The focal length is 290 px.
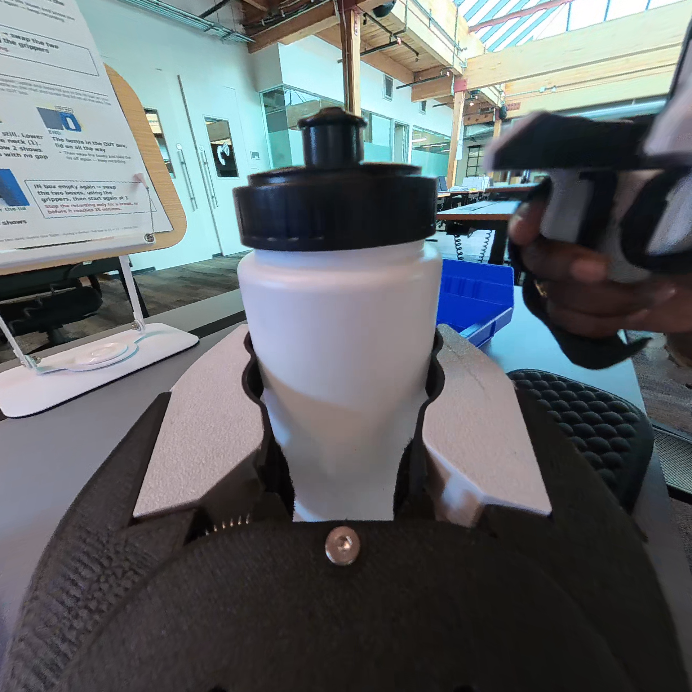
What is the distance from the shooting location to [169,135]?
397.6cm

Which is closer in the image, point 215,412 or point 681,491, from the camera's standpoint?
point 215,412

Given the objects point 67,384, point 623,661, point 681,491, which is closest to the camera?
point 623,661

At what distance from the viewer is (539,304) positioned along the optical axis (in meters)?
0.177

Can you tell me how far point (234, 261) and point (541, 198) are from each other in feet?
16.484

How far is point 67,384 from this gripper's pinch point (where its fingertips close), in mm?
424

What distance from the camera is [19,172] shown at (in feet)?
1.040

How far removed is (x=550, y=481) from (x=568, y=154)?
105 millimetres

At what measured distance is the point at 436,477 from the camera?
6.9cm

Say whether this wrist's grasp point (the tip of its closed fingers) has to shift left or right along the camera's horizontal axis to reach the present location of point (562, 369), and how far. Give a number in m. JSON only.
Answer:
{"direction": "right", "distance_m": 0.264}

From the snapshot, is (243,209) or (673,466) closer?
(243,209)

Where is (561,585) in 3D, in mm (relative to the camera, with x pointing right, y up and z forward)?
(36, -39, 48)

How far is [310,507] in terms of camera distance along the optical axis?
0.118m

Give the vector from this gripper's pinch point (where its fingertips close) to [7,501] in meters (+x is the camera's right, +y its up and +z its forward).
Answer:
(-0.267, -0.133, 0.086)

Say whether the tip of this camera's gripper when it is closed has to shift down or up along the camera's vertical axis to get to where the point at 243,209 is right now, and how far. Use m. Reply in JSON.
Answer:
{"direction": "up", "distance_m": 0.027}

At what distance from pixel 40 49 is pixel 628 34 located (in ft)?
25.439

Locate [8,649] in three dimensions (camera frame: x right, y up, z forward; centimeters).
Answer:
(-17.1, -15.4, 14.7)

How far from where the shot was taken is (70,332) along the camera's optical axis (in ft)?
7.655

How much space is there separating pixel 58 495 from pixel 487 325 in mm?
448

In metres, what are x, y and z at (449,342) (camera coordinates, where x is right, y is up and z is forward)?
(0.039, 0.001, 0.109)

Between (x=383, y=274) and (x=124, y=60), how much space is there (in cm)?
543.8

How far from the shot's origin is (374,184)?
0.068 metres

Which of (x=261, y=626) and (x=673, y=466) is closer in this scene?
(x=261, y=626)

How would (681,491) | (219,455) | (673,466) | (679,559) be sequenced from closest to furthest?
(219,455), (679,559), (681,491), (673,466)

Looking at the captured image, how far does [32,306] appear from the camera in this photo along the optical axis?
1.257 metres

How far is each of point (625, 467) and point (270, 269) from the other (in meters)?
0.276

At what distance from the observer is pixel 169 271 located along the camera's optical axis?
164.88 inches
